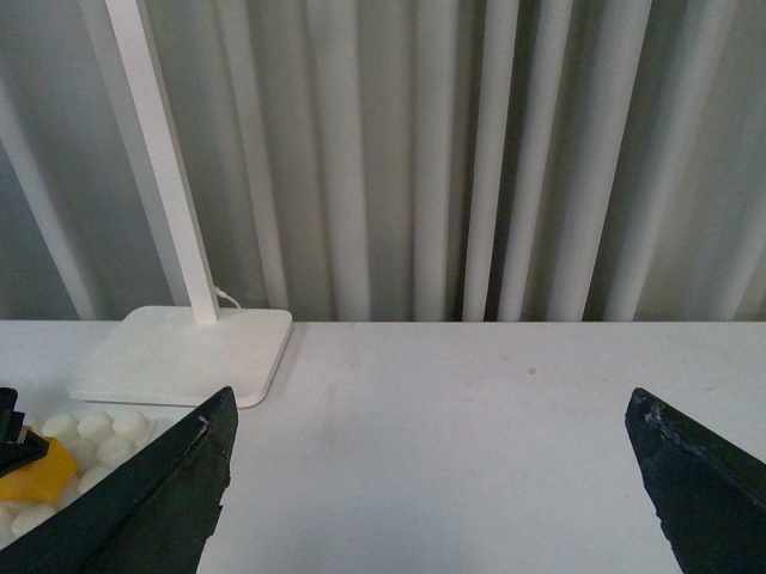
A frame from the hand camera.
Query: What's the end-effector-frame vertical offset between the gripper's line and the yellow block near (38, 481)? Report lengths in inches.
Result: 8.6 inches down relative to the gripper axis.
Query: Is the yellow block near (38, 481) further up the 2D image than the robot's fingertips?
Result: No.
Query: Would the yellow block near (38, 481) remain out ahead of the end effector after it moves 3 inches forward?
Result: yes
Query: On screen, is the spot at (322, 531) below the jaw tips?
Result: Yes.
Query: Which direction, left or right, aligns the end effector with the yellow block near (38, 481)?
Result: Left, judging by the image.
